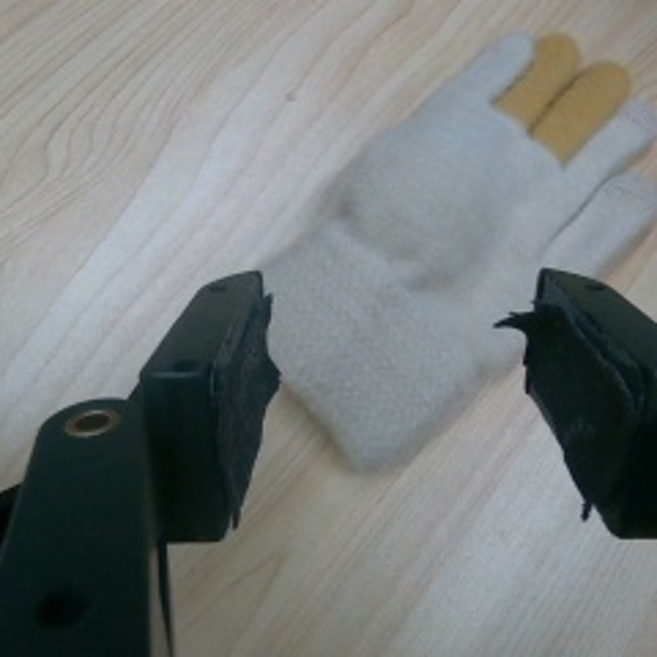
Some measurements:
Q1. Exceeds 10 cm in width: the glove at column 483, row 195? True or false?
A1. False.

